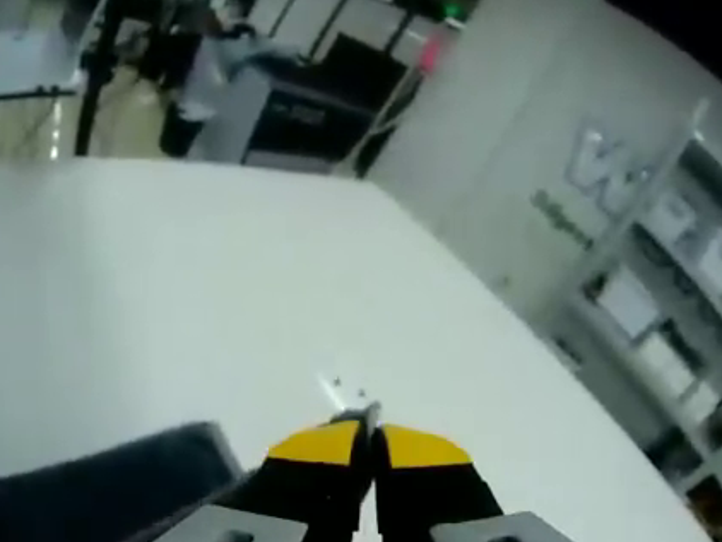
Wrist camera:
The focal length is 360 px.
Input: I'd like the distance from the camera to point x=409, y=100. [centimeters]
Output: 251.1 centimeters
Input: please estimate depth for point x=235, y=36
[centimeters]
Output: 210.8 centimeters
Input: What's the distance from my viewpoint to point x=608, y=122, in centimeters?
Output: 191.7 centimeters
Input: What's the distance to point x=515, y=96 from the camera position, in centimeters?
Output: 216.9 centimeters
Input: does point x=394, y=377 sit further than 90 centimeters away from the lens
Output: No
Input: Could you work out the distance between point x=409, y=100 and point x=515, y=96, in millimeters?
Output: 799 millimeters
